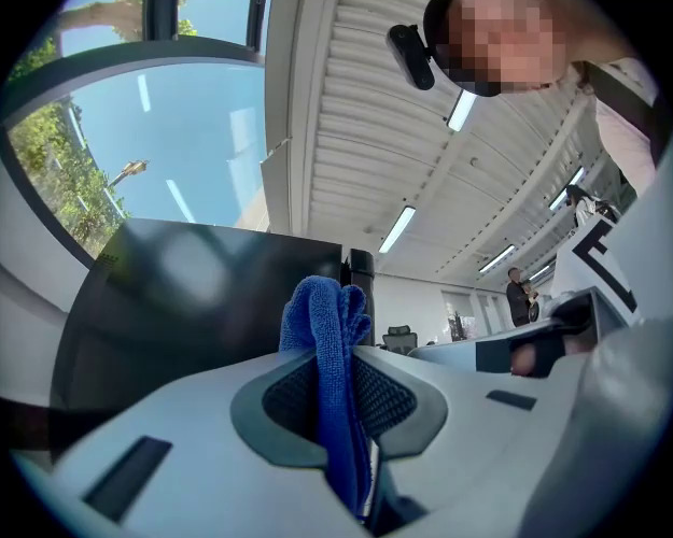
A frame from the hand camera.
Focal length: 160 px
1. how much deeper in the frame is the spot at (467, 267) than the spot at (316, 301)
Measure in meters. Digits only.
4.04
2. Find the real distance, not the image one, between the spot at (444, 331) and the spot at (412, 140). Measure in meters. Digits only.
4.46
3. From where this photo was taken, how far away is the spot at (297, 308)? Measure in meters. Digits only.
0.10
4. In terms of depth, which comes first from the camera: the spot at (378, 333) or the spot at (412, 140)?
spot at (412, 140)
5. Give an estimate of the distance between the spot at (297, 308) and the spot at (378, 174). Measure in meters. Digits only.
2.80
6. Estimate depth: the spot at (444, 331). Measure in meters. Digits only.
3.83
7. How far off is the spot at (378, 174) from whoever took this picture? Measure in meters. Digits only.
2.34
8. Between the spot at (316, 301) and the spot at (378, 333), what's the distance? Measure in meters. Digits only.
3.78
